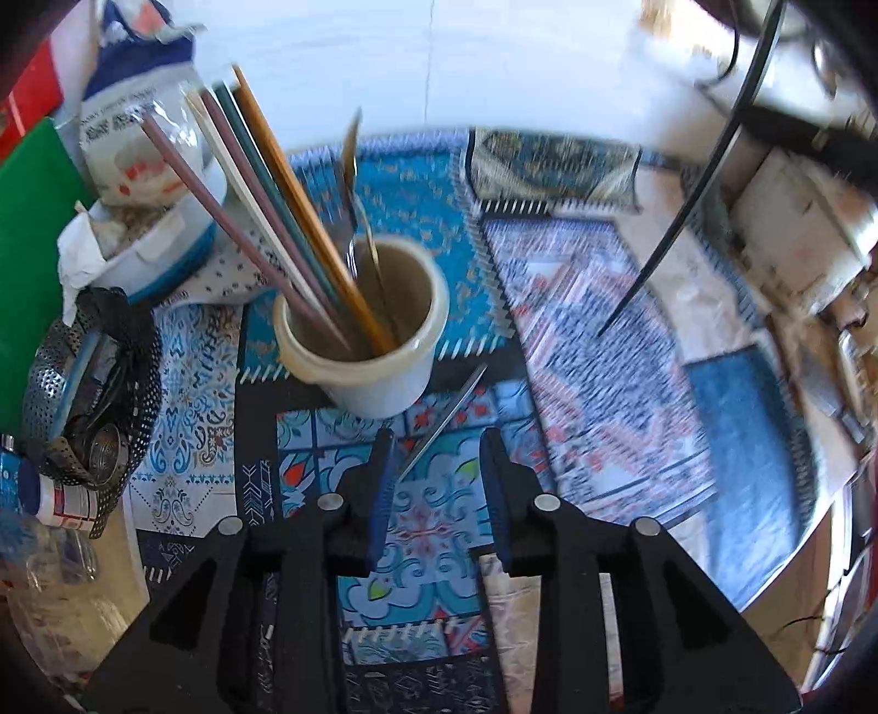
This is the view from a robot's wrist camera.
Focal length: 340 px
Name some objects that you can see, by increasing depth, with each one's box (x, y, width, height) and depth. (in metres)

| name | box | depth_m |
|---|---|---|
| white plastic container | [273, 237, 176, 182] | 0.170 |
| wooden chopstick | [233, 65, 163, 290] | 0.203 |
| thin metal stick | [399, 364, 88, 115] | 0.245 |
| patchwork tablecloth | [131, 131, 678, 581] | 0.317 |

